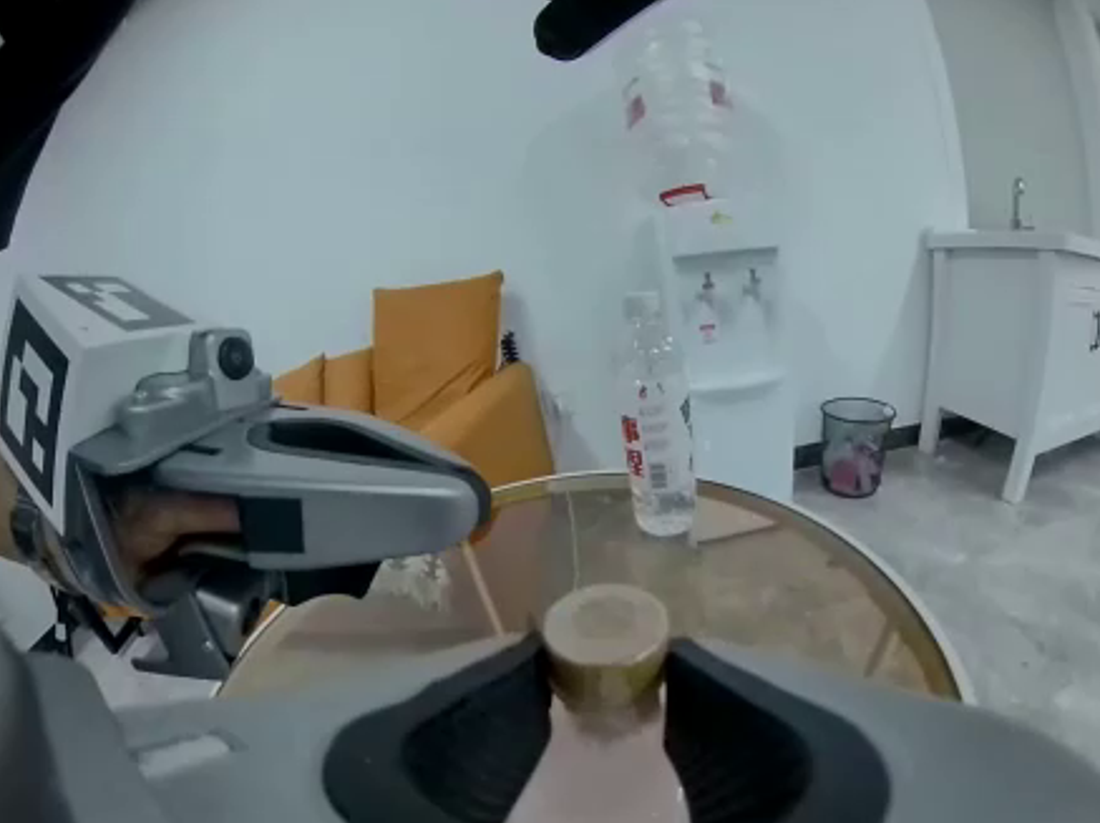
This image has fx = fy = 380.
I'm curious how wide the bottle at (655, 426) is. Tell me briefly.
That'd be about 5.9 centimeters.
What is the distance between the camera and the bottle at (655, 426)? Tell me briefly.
It's roughly 33.3 centimeters from the lens.
